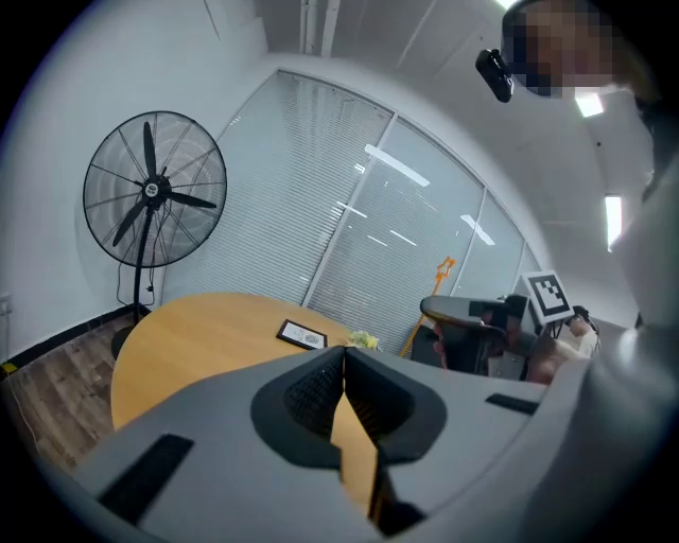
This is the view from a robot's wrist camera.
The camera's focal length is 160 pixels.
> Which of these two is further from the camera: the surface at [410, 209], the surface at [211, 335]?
The surface at [410, 209].
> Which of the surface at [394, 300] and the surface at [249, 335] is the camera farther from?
The surface at [394, 300].
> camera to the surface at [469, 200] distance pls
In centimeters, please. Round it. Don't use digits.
One hundred fifteen centimetres.
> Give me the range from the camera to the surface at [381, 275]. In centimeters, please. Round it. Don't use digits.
One hundred nine centimetres.
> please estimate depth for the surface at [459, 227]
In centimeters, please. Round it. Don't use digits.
One hundred sixteen centimetres.
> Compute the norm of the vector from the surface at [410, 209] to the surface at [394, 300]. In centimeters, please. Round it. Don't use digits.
Sixty-eight centimetres.
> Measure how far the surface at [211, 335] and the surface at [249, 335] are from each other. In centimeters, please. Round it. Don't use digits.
Thirteen centimetres.
